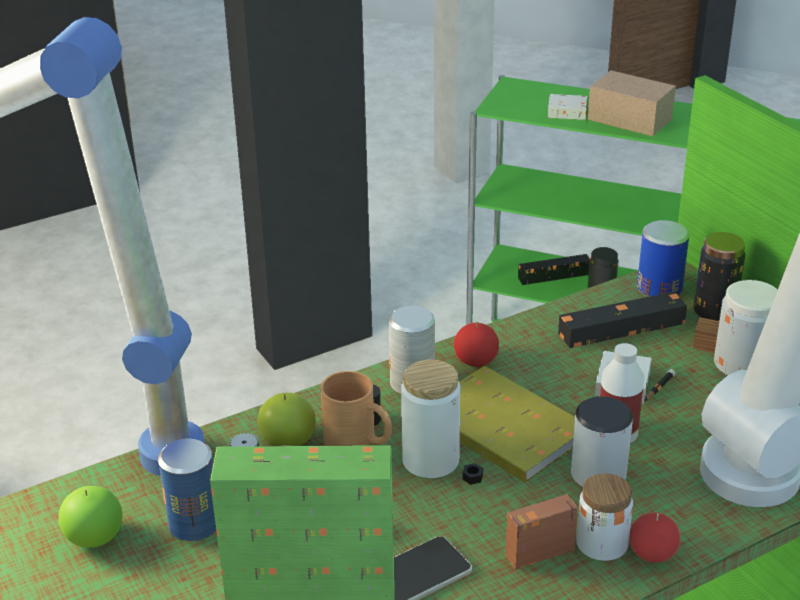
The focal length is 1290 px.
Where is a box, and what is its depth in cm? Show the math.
Location: (622, 319)
Endpoints: (558, 332), (686, 306)
Size in the image = sqrt((686 - 558)^2 + (332 - 306)^2) = 131 px
True size ≈ 20.7 cm
Depth = focal length * true size / size in the image = 1290 * 20.7 / 131 = 203.8 cm
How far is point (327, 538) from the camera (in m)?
1.359
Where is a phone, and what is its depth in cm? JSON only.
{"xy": [428, 569], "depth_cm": 159.4}
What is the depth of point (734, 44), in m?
5.054
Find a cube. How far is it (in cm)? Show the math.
Location: (706, 335)
Endpoints: (703, 350), (708, 319)
Size in the image = sqrt((708 - 703)^2 + (350 - 319)^2) = 31 px
True size ≈ 4.7 cm
Depth = focal length * true size / size in the image = 1290 * 4.7 / 31 = 195.6 cm
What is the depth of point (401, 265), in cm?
391.2
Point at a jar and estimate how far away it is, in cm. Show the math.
Location: (742, 323)
Endpoints: (721, 370), (755, 281)
Size in the image = sqrt((755 - 721)^2 + (370 - 281)^2) = 95 px
True size ≈ 14.1 cm
Depth = focal length * true size / size in the image = 1290 * 14.1 / 95 = 191.5 cm
